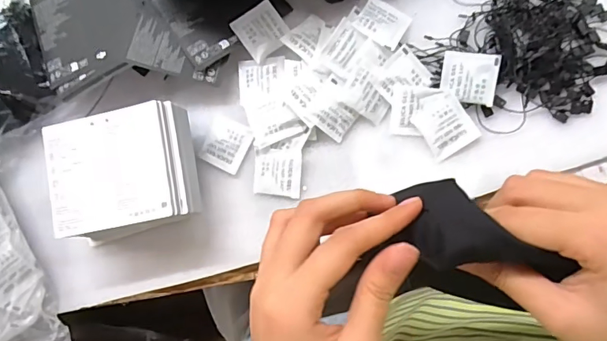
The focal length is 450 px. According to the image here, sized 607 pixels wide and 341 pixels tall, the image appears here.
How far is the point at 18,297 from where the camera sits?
39.9cm

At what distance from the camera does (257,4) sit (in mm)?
391

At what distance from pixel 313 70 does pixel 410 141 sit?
3.92 inches

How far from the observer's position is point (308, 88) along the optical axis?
1.217 ft

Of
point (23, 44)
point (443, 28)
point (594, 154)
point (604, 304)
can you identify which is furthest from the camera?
point (23, 44)

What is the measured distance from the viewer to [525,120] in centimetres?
34.4

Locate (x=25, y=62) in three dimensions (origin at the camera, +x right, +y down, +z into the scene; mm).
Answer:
(-252, -98, 417)

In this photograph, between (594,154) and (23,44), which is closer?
(594,154)

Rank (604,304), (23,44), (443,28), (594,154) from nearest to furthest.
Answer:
(604,304)
(594,154)
(443,28)
(23,44)

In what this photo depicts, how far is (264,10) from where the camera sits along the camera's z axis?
1.286 ft

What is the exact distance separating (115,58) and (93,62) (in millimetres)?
23

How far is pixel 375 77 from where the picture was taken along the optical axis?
0.361m

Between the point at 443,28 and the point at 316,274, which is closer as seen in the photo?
the point at 316,274

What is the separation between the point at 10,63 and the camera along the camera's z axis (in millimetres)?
419

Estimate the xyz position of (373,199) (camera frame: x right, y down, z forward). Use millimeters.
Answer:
(38, 16, 237)

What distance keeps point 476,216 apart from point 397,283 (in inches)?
1.99

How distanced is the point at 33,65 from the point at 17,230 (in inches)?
5.98

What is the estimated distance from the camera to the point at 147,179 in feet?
1.144

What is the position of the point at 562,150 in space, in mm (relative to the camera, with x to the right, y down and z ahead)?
(201, -15, 339)

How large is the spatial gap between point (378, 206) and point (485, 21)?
21.1cm

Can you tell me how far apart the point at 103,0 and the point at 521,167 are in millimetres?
383

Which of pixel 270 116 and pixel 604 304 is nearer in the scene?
pixel 604 304

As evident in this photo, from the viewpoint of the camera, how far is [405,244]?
7.99 inches
